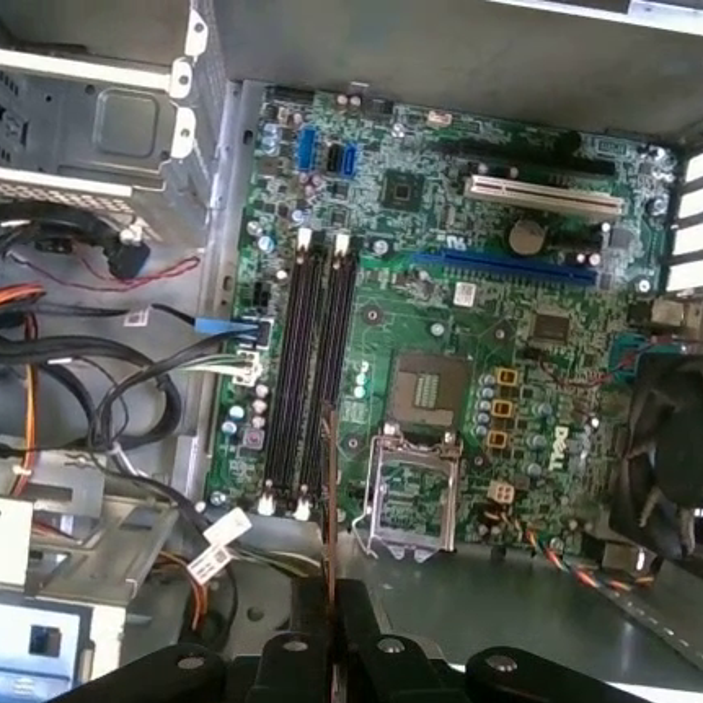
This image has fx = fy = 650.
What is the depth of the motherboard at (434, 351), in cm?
36.4
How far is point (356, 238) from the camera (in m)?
0.350
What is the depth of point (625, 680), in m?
0.246
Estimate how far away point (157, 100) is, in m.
0.371
